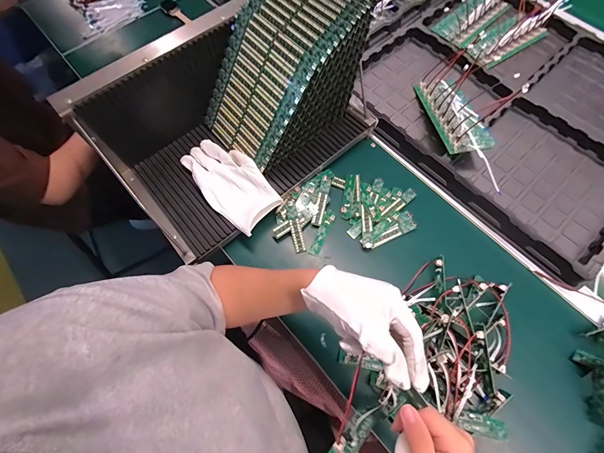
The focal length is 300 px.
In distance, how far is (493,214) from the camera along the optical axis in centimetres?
49.5

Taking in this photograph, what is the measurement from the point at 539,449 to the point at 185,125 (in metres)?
0.713

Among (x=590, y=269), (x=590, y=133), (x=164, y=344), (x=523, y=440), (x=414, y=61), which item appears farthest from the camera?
(x=414, y=61)

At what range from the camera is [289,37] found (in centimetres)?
41.5

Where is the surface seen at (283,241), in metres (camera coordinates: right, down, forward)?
(-0.031, 0.025, 0.505)

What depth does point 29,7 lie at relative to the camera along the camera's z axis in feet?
2.086

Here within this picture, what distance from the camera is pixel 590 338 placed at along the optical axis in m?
0.433

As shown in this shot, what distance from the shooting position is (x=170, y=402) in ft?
0.777

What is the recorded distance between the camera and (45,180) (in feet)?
1.736

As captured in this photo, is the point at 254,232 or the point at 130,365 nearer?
the point at 130,365

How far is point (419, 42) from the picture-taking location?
0.671m

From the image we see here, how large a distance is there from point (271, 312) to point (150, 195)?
1.011 feet

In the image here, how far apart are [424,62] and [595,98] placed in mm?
355

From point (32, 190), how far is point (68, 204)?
23.4cm

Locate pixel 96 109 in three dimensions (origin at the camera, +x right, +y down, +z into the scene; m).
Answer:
(-0.281, -0.160, 0.410)

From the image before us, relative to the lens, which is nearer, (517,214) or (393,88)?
(517,214)

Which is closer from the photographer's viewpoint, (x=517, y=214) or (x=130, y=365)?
(x=130, y=365)

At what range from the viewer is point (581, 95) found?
62.5 centimetres

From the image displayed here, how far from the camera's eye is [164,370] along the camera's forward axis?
23.9 centimetres

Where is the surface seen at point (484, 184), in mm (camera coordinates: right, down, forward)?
(326, -76, 535)

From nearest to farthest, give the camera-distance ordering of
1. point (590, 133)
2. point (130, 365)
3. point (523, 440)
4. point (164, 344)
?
point (130, 365)
point (164, 344)
point (523, 440)
point (590, 133)

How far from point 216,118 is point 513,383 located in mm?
637

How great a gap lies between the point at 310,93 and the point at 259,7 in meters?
0.149
